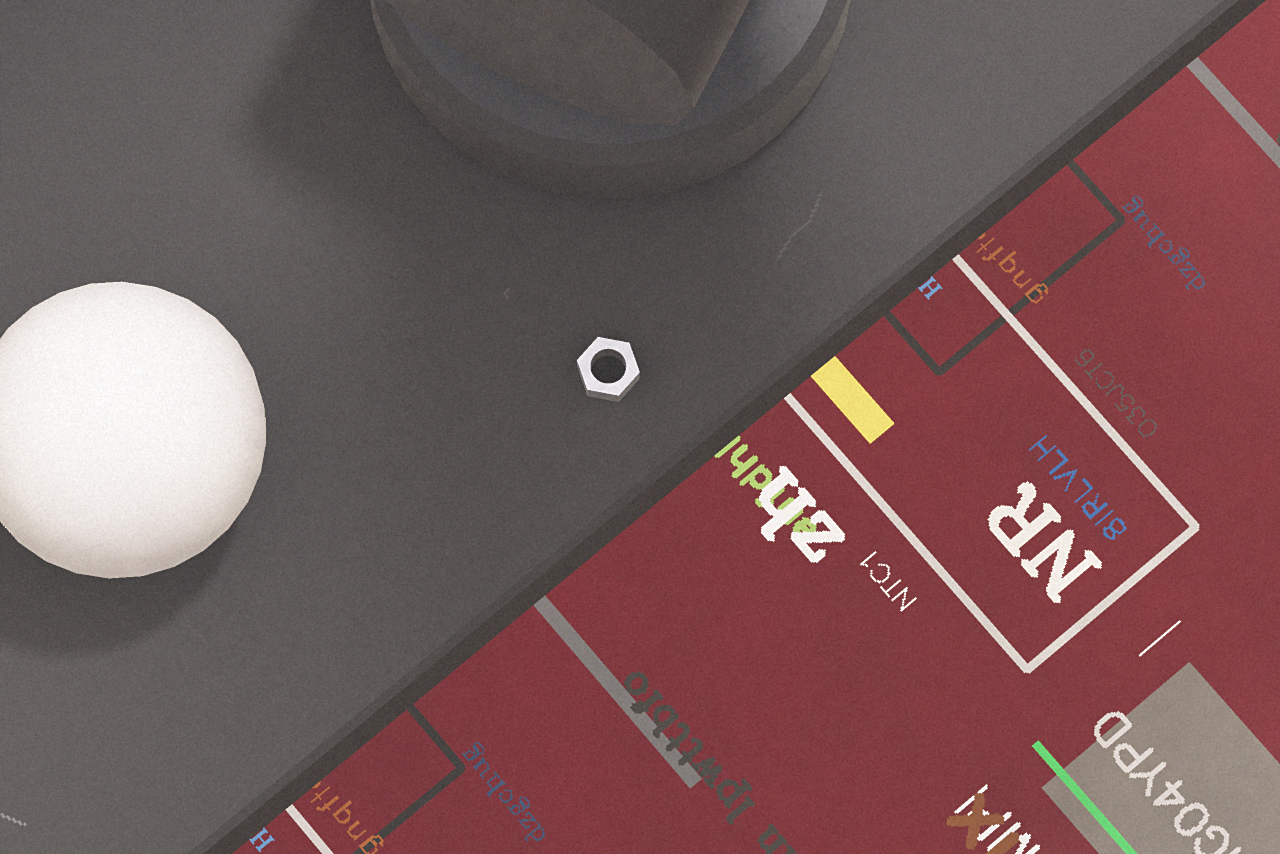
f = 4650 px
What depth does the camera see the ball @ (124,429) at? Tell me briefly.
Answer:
The ball @ (124,429) sits 1013 mm from the camera.
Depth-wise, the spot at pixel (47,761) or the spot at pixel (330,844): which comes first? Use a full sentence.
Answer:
Between the spot at pixel (47,761) and the spot at pixel (330,844), the one more in the foreground is the spot at pixel (47,761).
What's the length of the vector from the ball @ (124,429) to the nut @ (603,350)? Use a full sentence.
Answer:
The Euclidean distance from the ball @ (124,429) to the nut @ (603,350) measures 125 mm.
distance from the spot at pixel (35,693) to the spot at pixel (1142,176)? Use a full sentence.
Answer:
The distance separating the spot at pixel (35,693) and the spot at pixel (1142,176) is roughly 1055 mm.
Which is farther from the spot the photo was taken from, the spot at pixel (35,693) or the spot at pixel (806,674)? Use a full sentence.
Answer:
Of the pair the spot at pixel (35,693) and the spot at pixel (806,674), the one farther out is the spot at pixel (806,674).
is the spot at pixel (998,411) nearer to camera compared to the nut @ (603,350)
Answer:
No.
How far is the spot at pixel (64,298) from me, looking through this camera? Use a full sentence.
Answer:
Relative to the camera, the spot at pixel (64,298) sits at a depth of 1033 mm.
